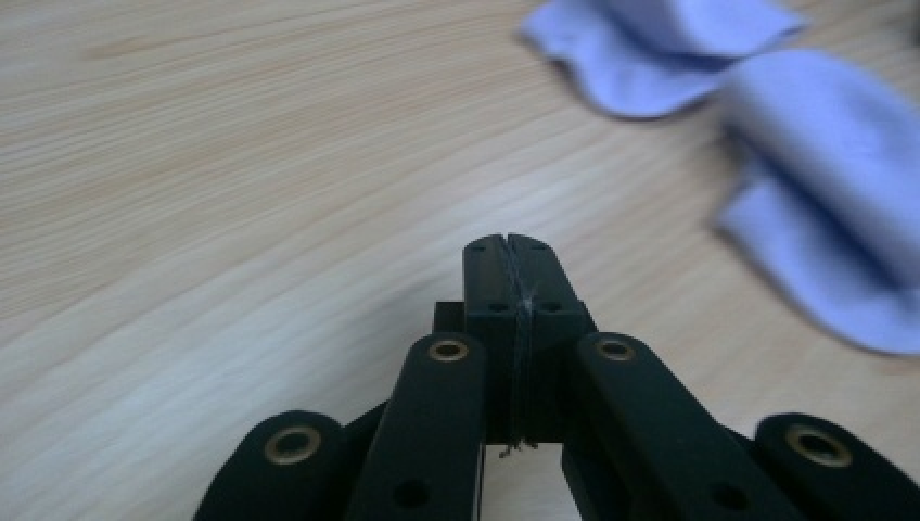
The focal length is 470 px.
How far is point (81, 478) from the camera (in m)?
0.104
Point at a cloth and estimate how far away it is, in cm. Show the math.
Location: (819, 218)
Edge pixels: (819, 53), (819, 322)
Size in pixels = 322 - 53 = 269 px
Real size ≈ 8.7 cm
Depth = focal length · real size / size in pixels = 470 · 8.7 / 269 = 15.2 cm
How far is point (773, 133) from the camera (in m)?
0.148
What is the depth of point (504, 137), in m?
0.165
